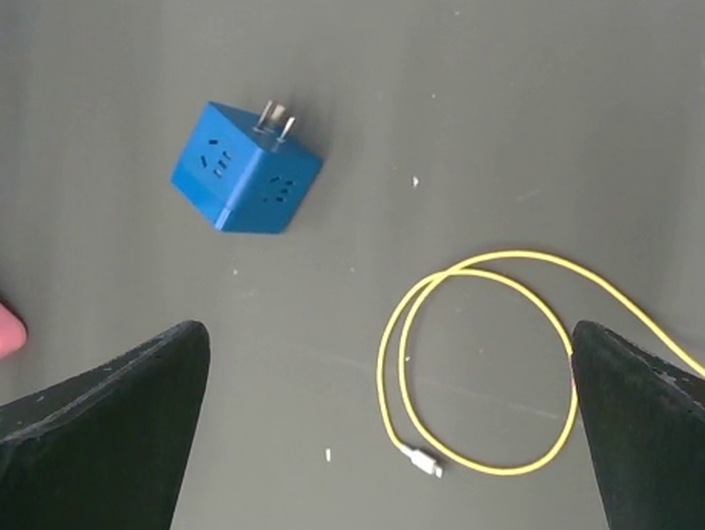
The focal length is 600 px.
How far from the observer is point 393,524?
373 mm

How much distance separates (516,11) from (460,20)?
0.034 metres

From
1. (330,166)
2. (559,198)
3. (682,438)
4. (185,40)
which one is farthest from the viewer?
(185,40)

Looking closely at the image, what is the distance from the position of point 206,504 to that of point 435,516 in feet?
0.628

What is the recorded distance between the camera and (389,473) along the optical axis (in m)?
0.375

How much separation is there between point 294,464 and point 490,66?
286 mm

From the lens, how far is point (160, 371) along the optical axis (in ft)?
0.401

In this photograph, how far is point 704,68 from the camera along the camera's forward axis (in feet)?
0.897

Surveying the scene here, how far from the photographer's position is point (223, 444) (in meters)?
0.451

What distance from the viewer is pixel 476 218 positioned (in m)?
0.339

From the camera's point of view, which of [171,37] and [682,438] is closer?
[682,438]

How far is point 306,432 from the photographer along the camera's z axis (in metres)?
0.409

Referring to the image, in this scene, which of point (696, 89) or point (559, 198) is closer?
point (696, 89)

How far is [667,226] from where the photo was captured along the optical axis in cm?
28.4

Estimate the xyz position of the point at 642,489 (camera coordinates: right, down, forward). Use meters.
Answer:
(0.052, 0.040, 0.103)

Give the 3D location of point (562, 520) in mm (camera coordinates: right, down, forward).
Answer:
(113, 137, 315)

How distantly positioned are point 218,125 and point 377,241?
4.66 inches

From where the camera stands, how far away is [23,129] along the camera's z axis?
0.588m

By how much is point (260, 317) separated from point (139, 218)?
0.147 metres

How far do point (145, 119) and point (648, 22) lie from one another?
0.375 meters

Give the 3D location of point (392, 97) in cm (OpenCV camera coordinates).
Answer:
(2.5, -10.3, 36.9)

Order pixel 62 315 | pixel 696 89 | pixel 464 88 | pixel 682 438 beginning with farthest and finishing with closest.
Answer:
pixel 62 315 → pixel 464 88 → pixel 696 89 → pixel 682 438

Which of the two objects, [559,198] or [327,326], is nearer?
[559,198]
